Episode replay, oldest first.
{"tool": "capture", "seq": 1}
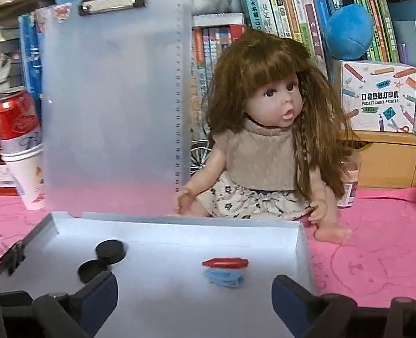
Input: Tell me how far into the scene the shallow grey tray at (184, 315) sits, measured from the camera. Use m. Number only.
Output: 0.259
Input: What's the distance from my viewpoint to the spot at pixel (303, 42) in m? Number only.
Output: 0.445
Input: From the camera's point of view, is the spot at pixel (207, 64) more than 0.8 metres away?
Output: no
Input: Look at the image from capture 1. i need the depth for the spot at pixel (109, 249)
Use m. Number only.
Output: 0.332
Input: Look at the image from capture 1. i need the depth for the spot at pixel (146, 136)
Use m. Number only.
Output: 0.418
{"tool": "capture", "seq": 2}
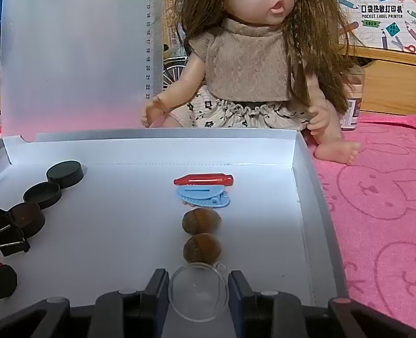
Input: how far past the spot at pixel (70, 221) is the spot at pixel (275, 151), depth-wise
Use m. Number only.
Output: 0.049
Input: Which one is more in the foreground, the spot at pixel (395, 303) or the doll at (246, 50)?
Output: spot at pixel (395, 303)
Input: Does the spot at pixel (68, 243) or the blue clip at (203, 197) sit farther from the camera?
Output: blue clip at (203, 197)
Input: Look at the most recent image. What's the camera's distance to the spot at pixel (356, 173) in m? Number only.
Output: 0.271
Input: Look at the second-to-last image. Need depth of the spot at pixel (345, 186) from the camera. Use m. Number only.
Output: 0.394
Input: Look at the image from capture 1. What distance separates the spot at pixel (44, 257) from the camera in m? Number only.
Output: 0.332
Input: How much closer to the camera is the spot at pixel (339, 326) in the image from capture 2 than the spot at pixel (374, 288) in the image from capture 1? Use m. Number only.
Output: 0.202
